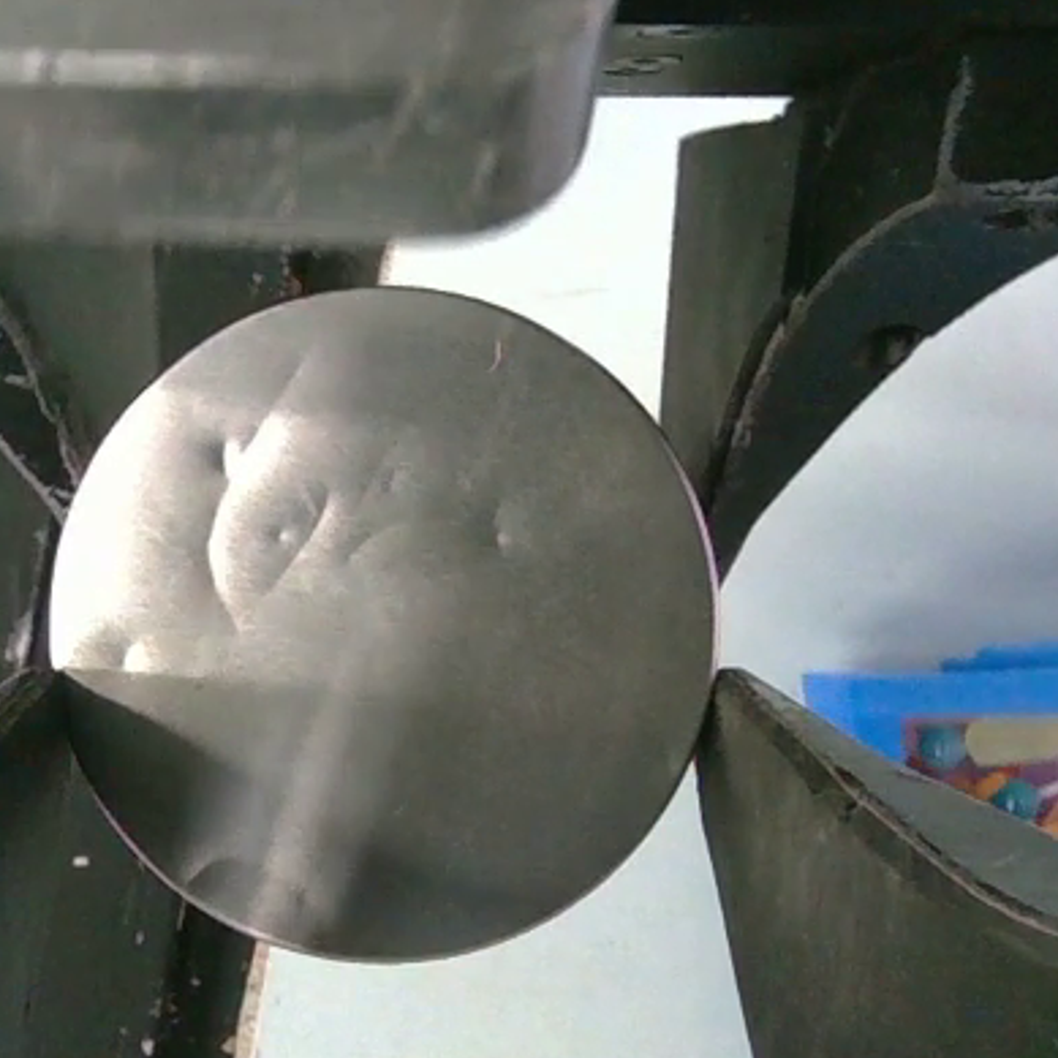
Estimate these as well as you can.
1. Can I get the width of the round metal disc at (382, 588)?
7.9 centimeters
